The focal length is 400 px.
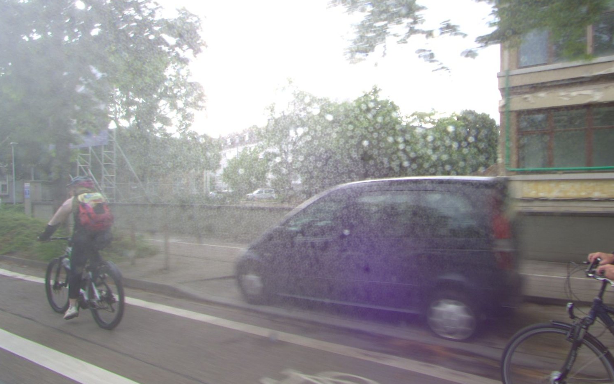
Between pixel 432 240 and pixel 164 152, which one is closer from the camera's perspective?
pixel 432 240

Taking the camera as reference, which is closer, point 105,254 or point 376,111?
point 105,254

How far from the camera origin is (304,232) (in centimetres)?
566

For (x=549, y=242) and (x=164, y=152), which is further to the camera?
(x=164, y=152)

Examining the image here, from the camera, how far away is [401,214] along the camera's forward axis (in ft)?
20.5

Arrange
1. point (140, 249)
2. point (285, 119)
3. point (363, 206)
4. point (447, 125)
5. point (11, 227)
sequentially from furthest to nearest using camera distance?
point (447, 125) > point (285, 119) > point (11, 227) > point (140, 249) > point (363, 206)

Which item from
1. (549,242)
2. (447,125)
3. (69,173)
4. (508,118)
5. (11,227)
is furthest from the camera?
(447,125)

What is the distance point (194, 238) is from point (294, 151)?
32724 millimetres

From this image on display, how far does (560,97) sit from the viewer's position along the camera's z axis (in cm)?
1526

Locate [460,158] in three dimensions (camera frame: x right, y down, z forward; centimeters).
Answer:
(2526, -522, 6452)

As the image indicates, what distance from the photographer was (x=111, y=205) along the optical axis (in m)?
4.76

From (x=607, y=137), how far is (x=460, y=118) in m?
46.8

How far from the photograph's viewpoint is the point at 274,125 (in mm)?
47056

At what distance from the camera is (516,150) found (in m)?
16.3

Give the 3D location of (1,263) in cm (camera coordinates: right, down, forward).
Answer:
(-689, 156, 957)

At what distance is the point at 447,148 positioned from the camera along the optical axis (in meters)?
65.6

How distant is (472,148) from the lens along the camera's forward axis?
6536 cm

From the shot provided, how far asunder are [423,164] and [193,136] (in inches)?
1501

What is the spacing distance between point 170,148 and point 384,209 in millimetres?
32580

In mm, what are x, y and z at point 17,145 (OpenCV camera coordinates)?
(-23043, -3565, 33788)

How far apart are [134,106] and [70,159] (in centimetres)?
2383

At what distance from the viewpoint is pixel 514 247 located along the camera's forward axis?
13.7ft

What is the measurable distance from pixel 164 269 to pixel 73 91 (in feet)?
18.6
